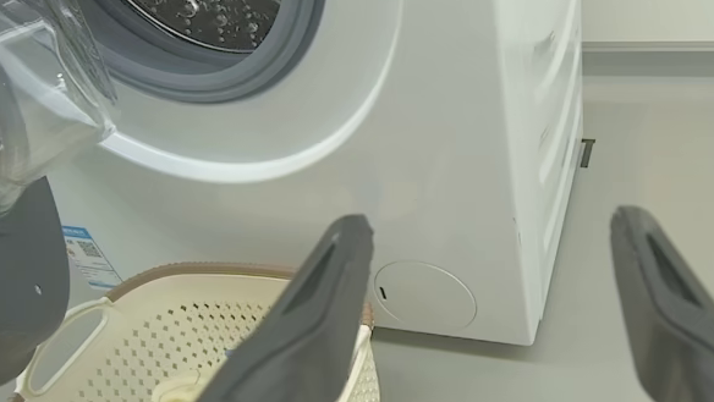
<question>Tell me the distance from the camera to the surface at (254,222). Answer in centimeters.</question>
<answer>The camera is 65.2 centimeters from the surface at (254,222).</answer>
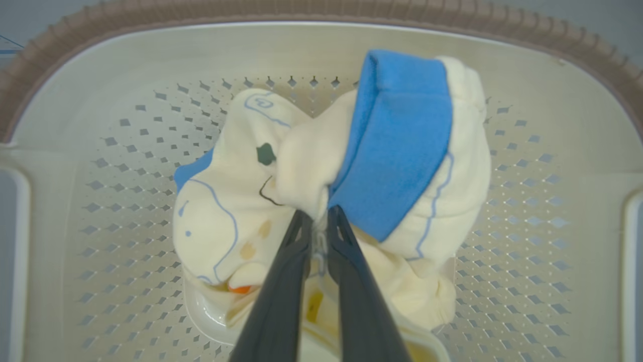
<question>Tell me the distance from the camera to the surface at (111,57). Answer in centimeters.</question>
<answer>The camera is 11.9 centimeters from the surface at (111,57).</answer>
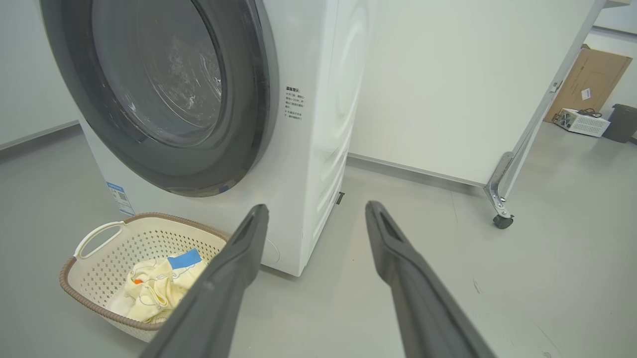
<question>Tell me the distance from the camera to the surface at (353,48). Answer in centimeters.</question>
<answer>The camera is 48.2 centimeters from the surface at (353,48).</answer>
